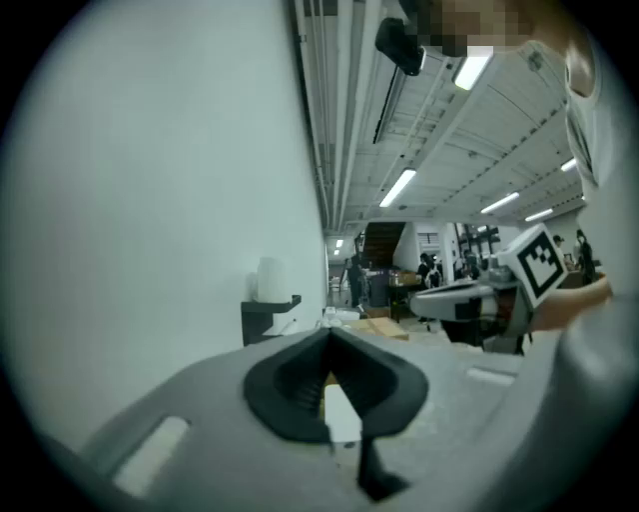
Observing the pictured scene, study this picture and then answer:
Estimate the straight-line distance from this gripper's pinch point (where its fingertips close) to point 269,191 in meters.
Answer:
0.446

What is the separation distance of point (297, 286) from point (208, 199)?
630 millimetres

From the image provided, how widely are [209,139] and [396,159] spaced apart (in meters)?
2.389

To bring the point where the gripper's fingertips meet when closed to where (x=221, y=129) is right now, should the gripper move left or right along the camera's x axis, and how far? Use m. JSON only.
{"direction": "left", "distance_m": 0.183}

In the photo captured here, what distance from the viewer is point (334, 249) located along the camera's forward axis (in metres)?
3.397

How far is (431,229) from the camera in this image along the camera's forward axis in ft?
11.150

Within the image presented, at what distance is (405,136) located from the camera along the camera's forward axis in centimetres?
146.1

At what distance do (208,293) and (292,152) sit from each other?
84.5cm

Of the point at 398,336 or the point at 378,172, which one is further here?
the point at 378,172

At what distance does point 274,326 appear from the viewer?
0.411 metres

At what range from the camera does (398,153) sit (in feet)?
5.643

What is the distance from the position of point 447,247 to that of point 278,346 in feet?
14.126

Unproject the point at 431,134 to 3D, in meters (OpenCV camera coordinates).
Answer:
(1.351, -1.504, 1.331)

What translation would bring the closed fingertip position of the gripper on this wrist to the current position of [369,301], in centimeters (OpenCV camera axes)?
(88.3, 83.7, 263.8)

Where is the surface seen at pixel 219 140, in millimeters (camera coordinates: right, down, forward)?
(-174, -192, 186)

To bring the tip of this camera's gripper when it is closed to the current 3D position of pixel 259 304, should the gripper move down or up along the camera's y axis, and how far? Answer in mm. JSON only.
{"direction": "down", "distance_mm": 40}

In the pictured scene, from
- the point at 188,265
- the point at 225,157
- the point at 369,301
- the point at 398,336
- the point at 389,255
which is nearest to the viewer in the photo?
the point at 188,265

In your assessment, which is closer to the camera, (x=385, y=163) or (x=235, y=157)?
(x=235, y=157)

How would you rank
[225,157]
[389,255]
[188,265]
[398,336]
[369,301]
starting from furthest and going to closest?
1. [389,255]
2. [369,301]
3. [398,336]
4. [225,157]
5. [188,265]

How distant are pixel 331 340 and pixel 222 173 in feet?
0.960

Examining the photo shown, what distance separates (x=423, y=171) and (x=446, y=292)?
2735mm

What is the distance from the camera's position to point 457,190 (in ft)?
7.429

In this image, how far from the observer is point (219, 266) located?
0.215 meters

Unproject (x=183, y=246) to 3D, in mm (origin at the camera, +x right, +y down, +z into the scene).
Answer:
(-170, -10, 144)

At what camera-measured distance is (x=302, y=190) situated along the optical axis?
103.8cm

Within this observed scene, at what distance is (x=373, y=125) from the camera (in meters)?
1.385
